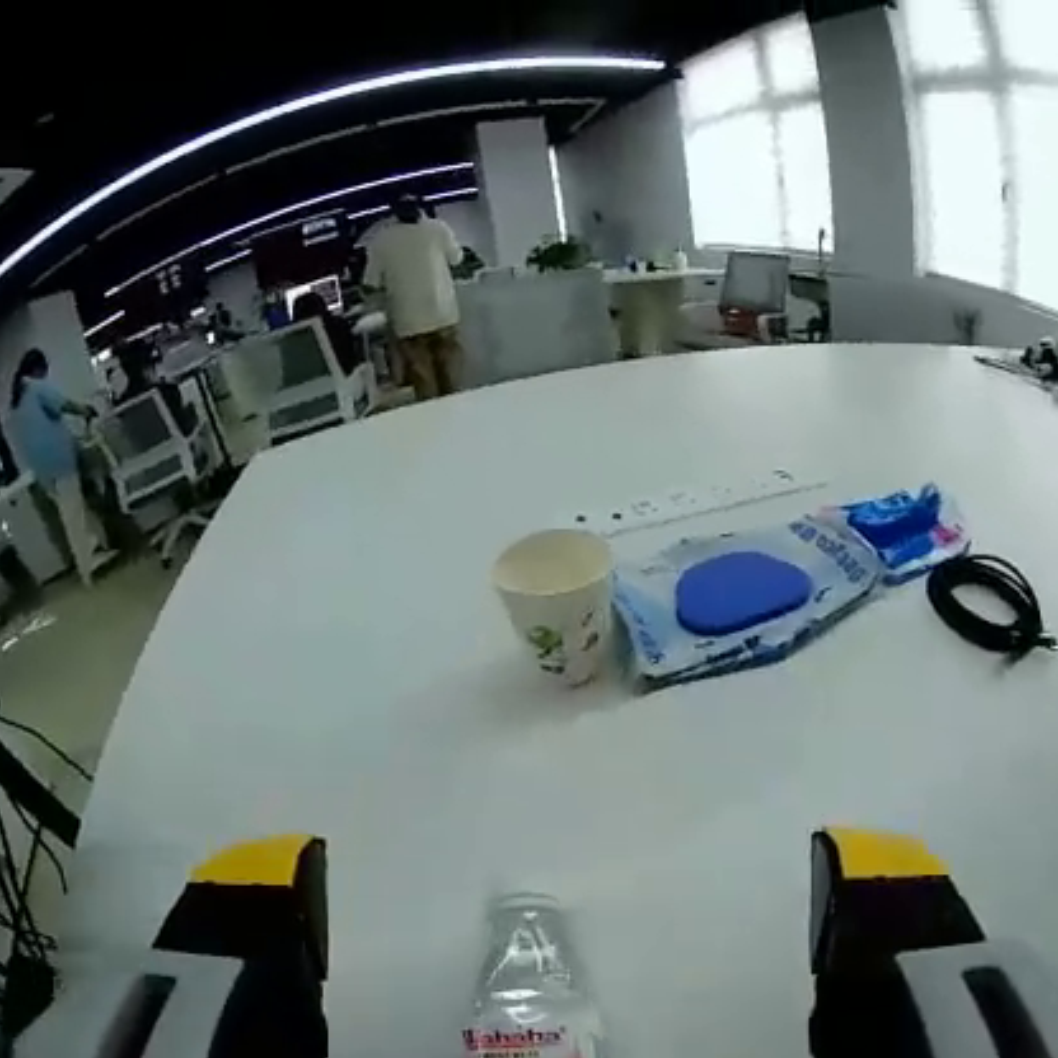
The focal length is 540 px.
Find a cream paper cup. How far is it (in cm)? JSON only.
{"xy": [555, 573], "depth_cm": 33.0}
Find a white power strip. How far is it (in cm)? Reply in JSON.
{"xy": [649, 509], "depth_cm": 50.2}
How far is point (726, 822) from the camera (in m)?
0.252
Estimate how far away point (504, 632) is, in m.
0.390
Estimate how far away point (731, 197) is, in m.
3.058
